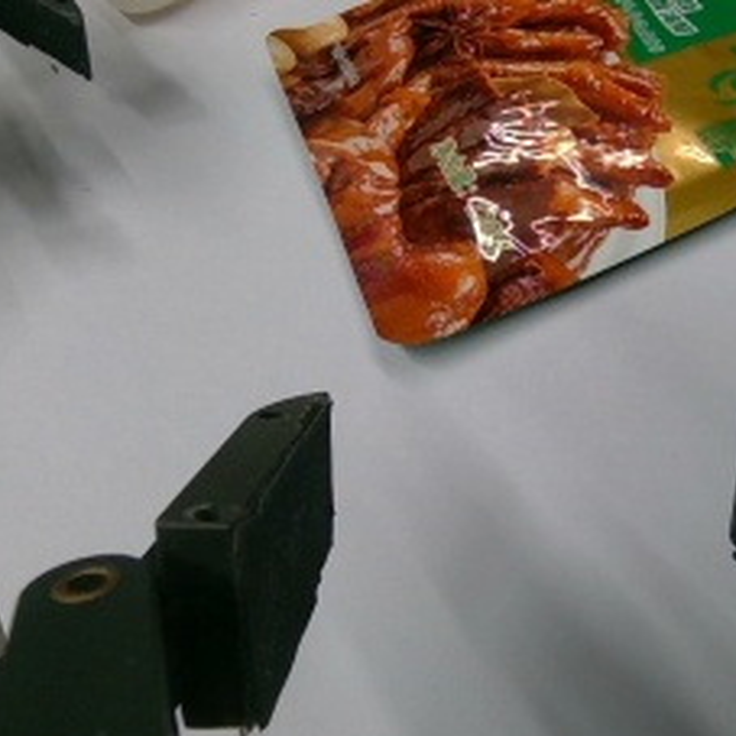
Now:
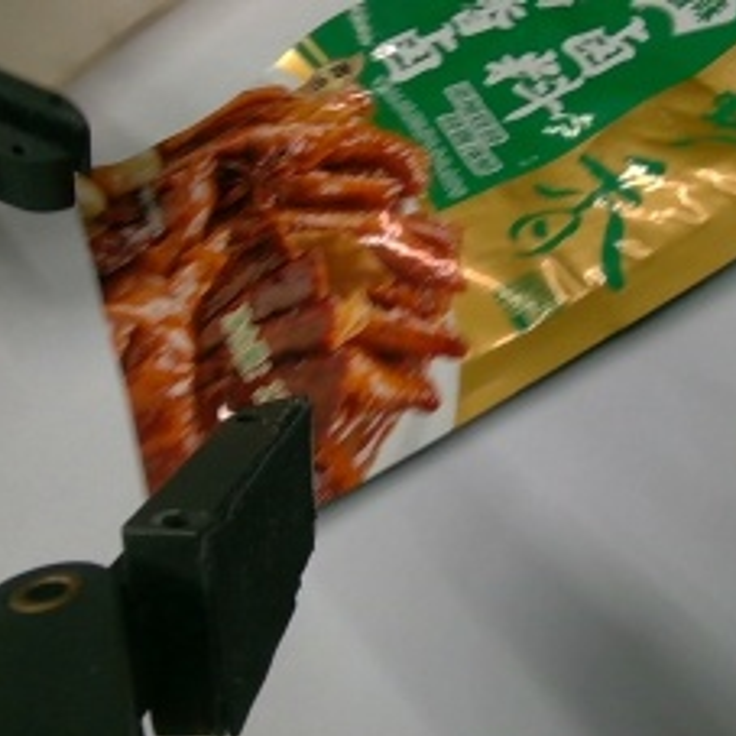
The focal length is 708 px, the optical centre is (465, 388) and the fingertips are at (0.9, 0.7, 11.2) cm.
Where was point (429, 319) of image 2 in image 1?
[634, 153]
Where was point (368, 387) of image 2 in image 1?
[575, 207]
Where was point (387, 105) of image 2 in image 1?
out of view
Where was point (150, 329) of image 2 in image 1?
[352, 160]
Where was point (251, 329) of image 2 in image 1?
[458, 156]
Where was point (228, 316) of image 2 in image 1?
[434, 145]
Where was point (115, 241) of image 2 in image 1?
[310, 90]
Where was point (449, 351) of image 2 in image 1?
[654, 180]
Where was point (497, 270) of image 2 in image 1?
[700, 115]
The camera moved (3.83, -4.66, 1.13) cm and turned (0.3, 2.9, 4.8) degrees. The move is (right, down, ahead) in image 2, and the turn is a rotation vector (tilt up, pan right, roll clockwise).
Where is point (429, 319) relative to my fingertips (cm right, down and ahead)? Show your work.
Match in image 1: (634, 153)
Lens distortion: small
Corrected for the turn = (634, 153) rotated by (-0.3, -2.9, -4.8) degrees = (577, 148)
Disparity in y = 148 - 319 = -171 px
Pixels from centre = 148 - 388 = -240 px
Depth = (focal length * move down - pixels from centre * move ahead) / disparity = (708 * (-4.66) - (-240) * 1.13) / (-171) = (-3299.28 - (-271.2)) / (-171) = -3028.08 / (-171) = 17.7 cm
Right of the camera = (x - centre x) * depth / focal length = (429 - 465) * 17.7 / 708 = -0.9 cm
Down from the camera = (y - centre y) * depth / focal length = (319 - 388) * 17.7 / 708 = -1.7 cm
From the fingertips = (right, down, depth) - fingertips = (-0.9, -1.7, 17.7) - (0.9, 0.7, 11.2) = (-1.8, -2.4, 6.5) cm
Between the fingers? no
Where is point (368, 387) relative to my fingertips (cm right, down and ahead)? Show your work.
Match in image 1: (575, 207)
Lens distortion: small
Corrected for the turn = (575, 207) rotated by (-0.3, -2.9, -4.8) degrees = (523, 205)
Disparity in y = 205 - 387 = -182 px
Pixels from centre = 205 - 388 = -183 px
Depth = (focal length * move down - pixels from centre * move ahead) / disparity = (708 * (-4.66) - (-183) * 1.13) / (-182) = (-3299.28 - (-206.79)) / (-182) = -3092.49 / (-182) = 17.0 cm
Right of the camera = (x - centre x) * depth / focal length = (368 - 465) * 17.0 / 708 = -2.3 cm
Down from the camera = (y - centre y) * depth / focal length = (387 - 388) * 17.0 / 708 = 0.0 cm
From the fingertips = (right, down, depth) - fingertips = (-2.3, 0.0, 17.0) - (0.9, 0.7, 11.2) = (-3.2, -0.7, 5.8) cm
Between the fingers? no
